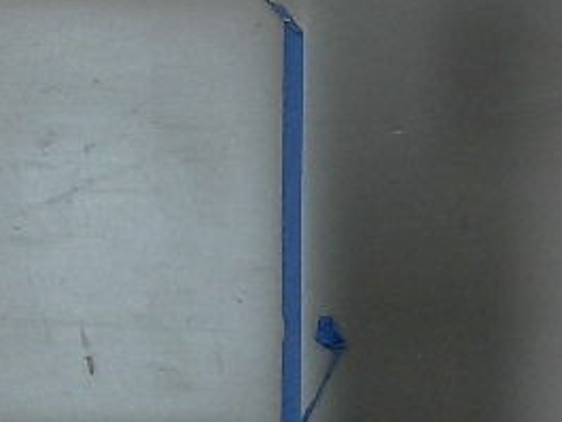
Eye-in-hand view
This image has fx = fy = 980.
Find the depth of point (431, 346). Give it in mm. No need to be exact.

Looks like 510 mm.

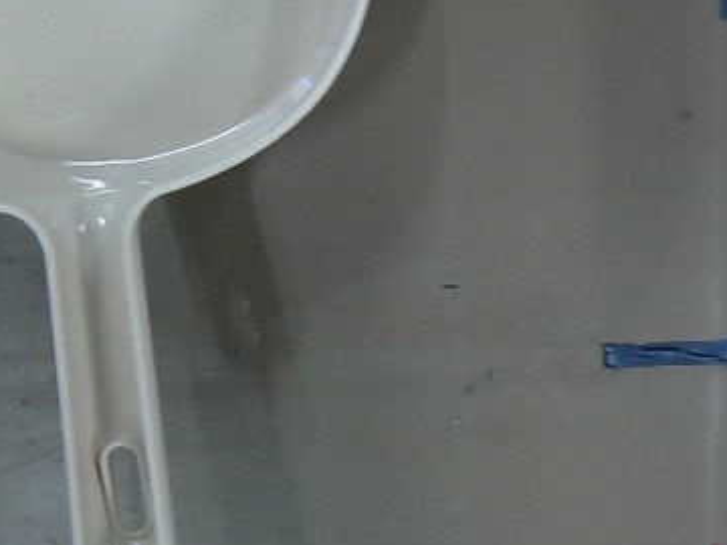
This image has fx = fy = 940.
Find the depth of point (410, 168). Give it in mm. No need to be exact.

Looks like 383 mm.

